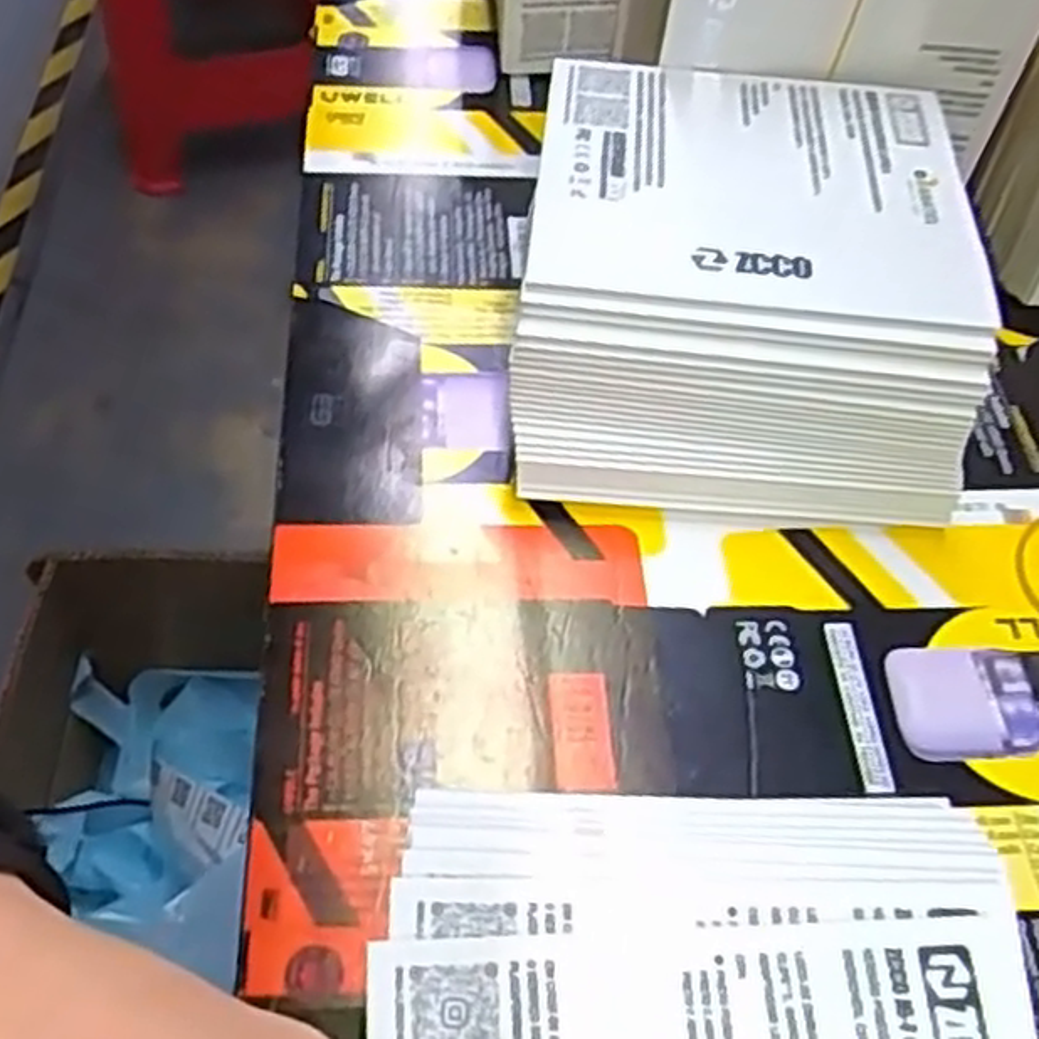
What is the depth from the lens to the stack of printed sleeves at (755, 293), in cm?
34.0
